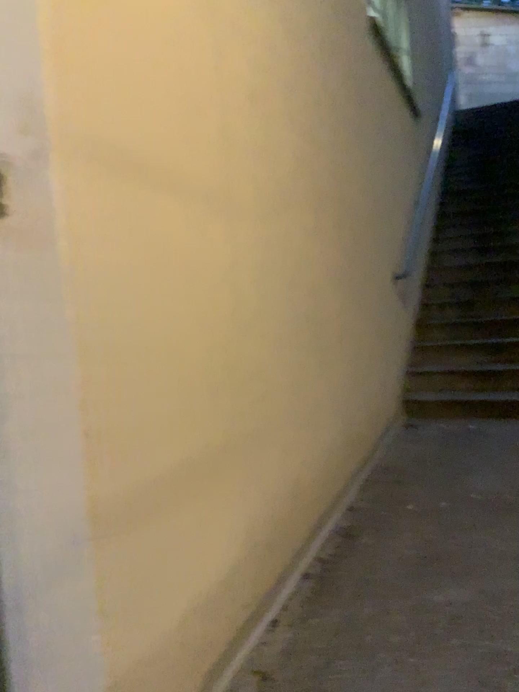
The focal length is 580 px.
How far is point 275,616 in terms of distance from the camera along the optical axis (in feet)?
5.62

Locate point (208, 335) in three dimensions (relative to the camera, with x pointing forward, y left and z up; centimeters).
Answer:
(149, 13, 1)

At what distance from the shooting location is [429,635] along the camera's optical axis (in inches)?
61.7

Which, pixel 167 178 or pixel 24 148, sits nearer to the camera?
pixel 24 148

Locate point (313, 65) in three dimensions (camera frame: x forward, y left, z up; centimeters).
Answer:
(250, -24, 118)

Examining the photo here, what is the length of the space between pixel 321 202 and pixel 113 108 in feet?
4.71

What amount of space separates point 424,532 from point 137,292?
5.10 ft

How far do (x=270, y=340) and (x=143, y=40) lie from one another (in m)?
0.95

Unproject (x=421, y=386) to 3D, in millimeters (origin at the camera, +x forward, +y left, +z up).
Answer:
(4402, -1237, -365)

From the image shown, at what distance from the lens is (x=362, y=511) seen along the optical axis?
8.11ft

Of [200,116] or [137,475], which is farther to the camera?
[200,116]

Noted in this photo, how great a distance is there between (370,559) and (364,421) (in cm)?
112

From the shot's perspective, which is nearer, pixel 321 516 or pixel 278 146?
pixel 278 146

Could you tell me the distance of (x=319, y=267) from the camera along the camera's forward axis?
95.0 inches

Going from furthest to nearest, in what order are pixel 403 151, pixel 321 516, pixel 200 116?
pixel 403 151 > pixel 321 516 > pixel 200 116

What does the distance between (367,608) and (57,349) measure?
48.6 inches

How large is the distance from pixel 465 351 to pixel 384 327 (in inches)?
55.6

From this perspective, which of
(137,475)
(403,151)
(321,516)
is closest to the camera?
(137,475)

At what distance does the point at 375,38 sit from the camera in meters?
4.03

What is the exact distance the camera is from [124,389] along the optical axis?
1.15m

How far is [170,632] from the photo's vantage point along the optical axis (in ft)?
4.10

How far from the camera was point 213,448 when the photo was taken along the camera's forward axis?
1.49m

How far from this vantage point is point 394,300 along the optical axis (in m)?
4.21
